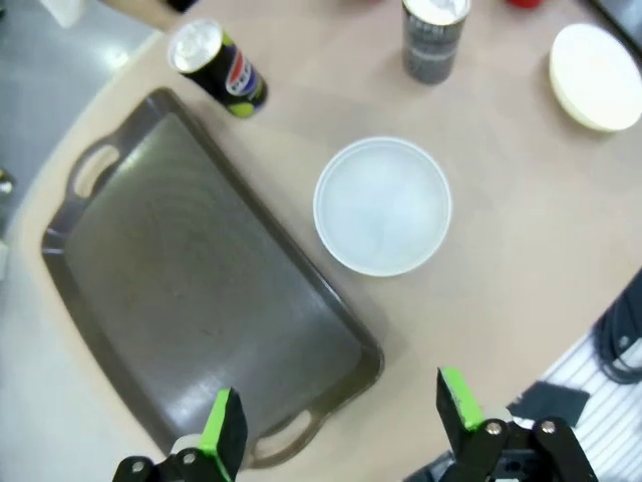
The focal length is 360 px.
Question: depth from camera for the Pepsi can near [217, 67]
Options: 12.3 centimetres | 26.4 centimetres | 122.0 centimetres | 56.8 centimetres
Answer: 26.4 centimetres

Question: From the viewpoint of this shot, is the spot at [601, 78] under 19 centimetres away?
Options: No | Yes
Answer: No

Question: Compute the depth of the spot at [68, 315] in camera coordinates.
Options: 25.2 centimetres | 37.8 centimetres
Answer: 37.8 centimetres

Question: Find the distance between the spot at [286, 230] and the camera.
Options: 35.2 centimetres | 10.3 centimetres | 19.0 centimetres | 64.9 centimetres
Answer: 35.2 centimetres

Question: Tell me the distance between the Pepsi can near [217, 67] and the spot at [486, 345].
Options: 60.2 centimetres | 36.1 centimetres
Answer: 36.1 centimetres

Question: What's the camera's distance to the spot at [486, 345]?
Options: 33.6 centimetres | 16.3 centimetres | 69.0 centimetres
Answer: 33.6 centimetres

